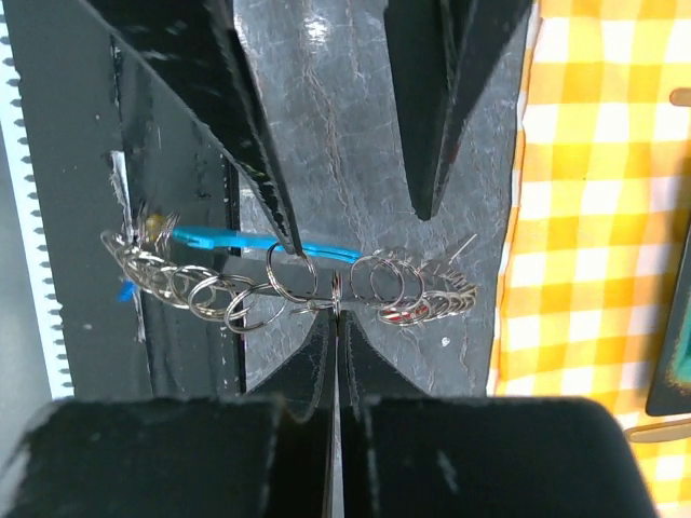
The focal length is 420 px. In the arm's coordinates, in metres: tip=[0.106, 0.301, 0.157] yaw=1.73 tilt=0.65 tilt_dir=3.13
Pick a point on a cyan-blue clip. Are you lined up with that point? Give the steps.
Cyan-blue clip: pixel (205, 237)
Where the gripper would land if lowered vertically: (312, 242)
Gap right in the picture ≈ -0.069 m
Gap up in the picture ≈ 0.007 m
Picture right, in the arm's axes = (cos(yaw), sin(yaw)) = (cos(1.73), sin(1.73)) = (-0.159, 0.987)
Picture up, in the arm's axes = (-sin(yaw), cos(yaw)) = (-0.987, -0.159)
Move = gap right × picture right + gap up × picture up = -0.069 × (-0.159, 0.987) + 0.007 × (-0.987, -0.159) = (0.004, -0.069) m
New position = tip + move = (0.106, 0.301) + (0.004, -0.069) = (0.110, 0.232) m
Distance to move = √(0.004² + (-0.069)²) = 0.069 m
Lined up (within 0.02 m)? 0.069 ≥ 0.02, so no
